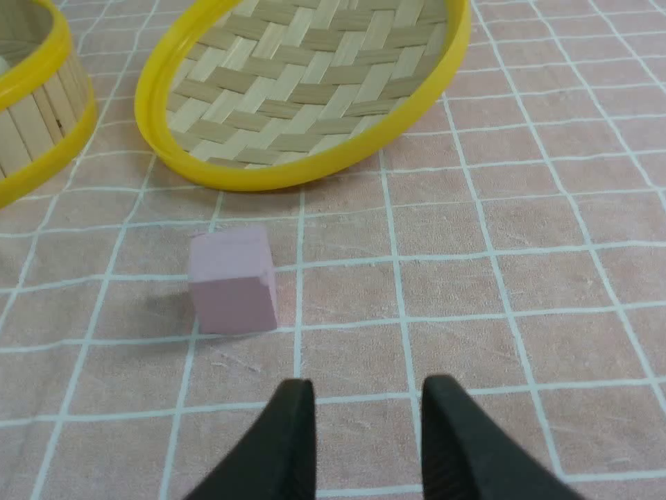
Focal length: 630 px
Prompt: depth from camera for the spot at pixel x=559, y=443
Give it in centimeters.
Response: 23.9 cm.

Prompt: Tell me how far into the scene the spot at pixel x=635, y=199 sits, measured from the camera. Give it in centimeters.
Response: 34.4 cm.

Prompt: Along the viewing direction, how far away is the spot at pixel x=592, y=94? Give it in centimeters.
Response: 43.5 cm.

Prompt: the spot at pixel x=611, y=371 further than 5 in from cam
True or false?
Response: True.

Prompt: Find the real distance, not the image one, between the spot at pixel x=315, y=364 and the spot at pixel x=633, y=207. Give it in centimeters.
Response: 19.6 cm.

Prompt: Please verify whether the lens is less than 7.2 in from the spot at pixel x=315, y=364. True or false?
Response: False.

